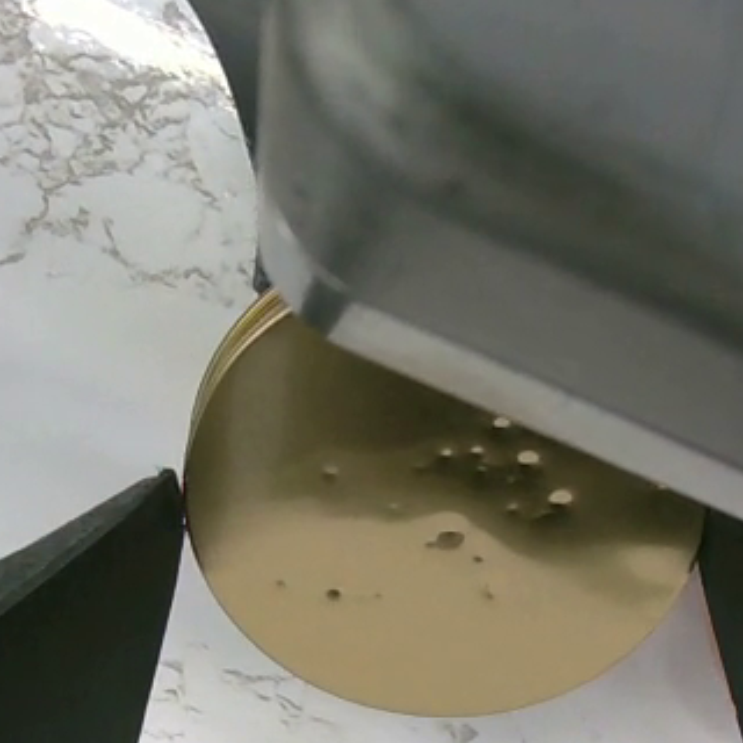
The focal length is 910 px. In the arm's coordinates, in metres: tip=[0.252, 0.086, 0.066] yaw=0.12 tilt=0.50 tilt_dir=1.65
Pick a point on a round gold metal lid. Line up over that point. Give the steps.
Round gold metal lid: pixel (433, 558)
Going straight down, the gripper lands at: (434, 512)
Gap right in the image ≈ -0.001 m
Gap up in the image ≈ -0.005 m
Image right, in the arm's axes = (cos(yaw), sin(yaw)) = (cos(0.12), sin(0.12)) = (0.993, 0.120)
Image up, in the arm's axes = (-sin(yaw), cos(yaw)) = (-0.120, 0.993)
Move = gap right · image right + gap up · image up = -0.001 · (0.993, 0.120) + (-0.005) · (-0.120, 0.993) = (0.000, -0.005) m
Goal = tip + move = (0.252, 0.086) + (0.000, -0.005) = (0.252, 0.081) m
Length of the move = √(0.000² + (-0.005)²) = 0.005 m
Already lined up (within 0.02 m)? 0.005 < 0.02, so yes
